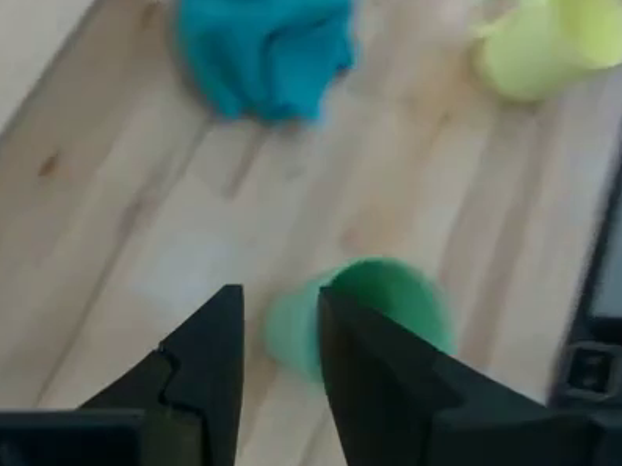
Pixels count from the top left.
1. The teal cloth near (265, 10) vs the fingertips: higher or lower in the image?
Higher.
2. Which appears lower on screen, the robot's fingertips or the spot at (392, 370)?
The spot at (392, 370).
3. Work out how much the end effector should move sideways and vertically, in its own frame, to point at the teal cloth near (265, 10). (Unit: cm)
Right by 0.9 cm, up by 7.1 cm.
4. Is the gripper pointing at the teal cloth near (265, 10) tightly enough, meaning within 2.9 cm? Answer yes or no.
No.
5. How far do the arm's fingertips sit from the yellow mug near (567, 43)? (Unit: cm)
~39.3 cm.
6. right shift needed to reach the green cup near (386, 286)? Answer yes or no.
Yes.
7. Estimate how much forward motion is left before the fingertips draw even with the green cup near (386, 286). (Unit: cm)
~17.1 cm.
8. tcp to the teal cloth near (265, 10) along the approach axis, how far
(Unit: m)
~0.282 m.
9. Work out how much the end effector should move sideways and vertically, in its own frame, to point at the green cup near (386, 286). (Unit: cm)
Right by 7.7 cm, down by 8.4 cm.
